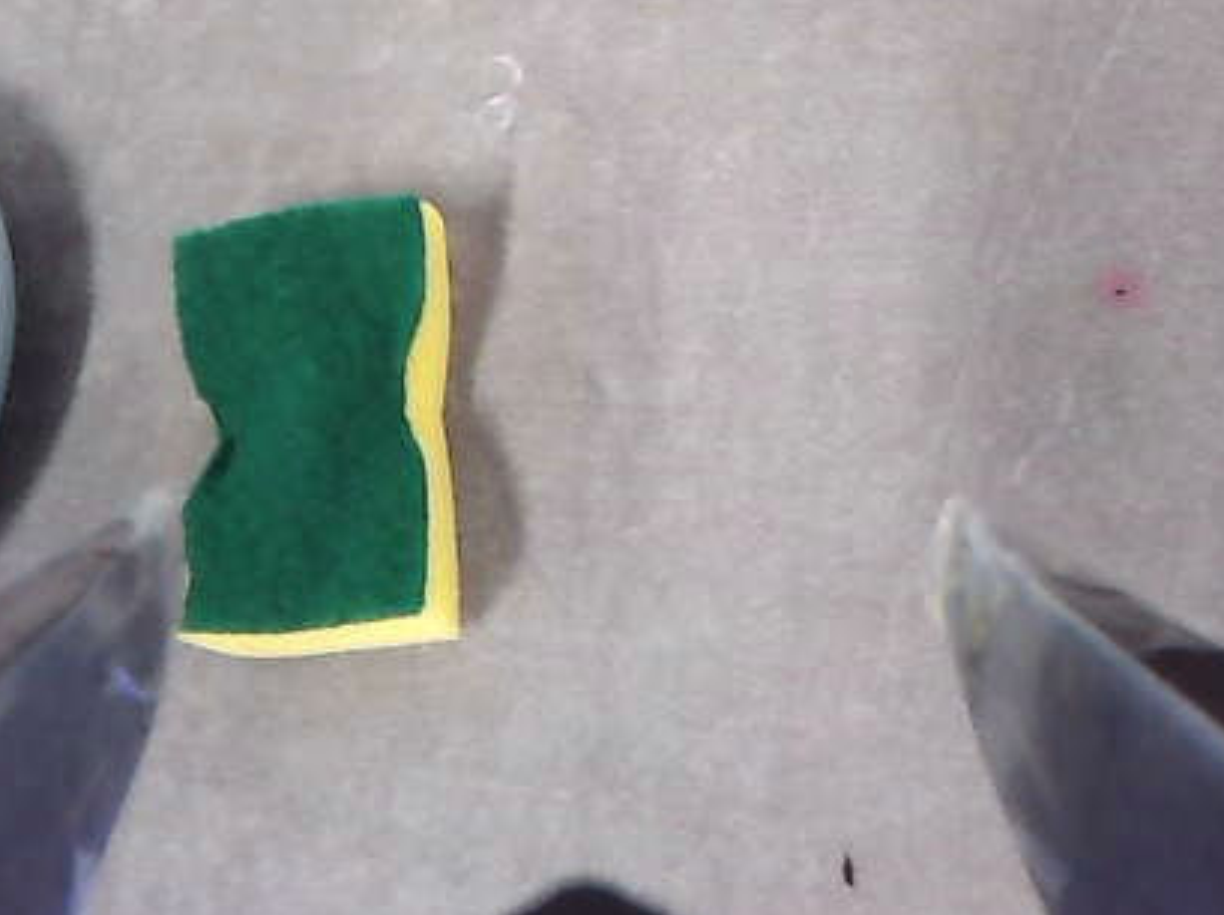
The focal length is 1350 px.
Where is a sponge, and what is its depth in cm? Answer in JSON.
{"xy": [309, 420], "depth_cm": 30.5}
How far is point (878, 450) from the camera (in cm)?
29.6
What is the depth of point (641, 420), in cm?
31.5
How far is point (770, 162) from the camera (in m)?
0.325
